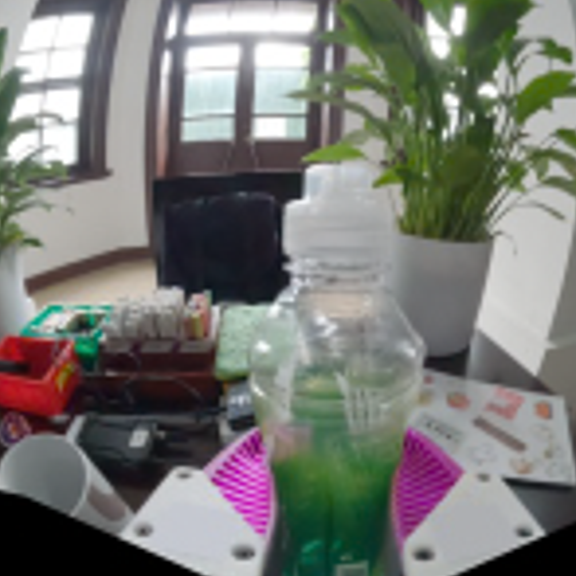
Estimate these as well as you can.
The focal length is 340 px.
From the camera's viewpoint, is the point at (248, 523) closer in than the point at (221, 464)?
yep
How much farther away does the point at (84, 331) sit than the point at (527, 523)?
Around 353 mm deeper.
How far does the camera sit from the point at (499, 472)?
Around 212 mm.
For my depth test, please say which of the point at (229, 476) and the point at (197, 534) is the farther object.
The point at (229, 476), by depth.
What is the true 3D distance from the point at (248, 523) to the point at (221, 464)?
About 31 mm apart.
How much distance lies between the point at (197, 534) and the point at (527, 523), point to point?
About 83 mm apart.
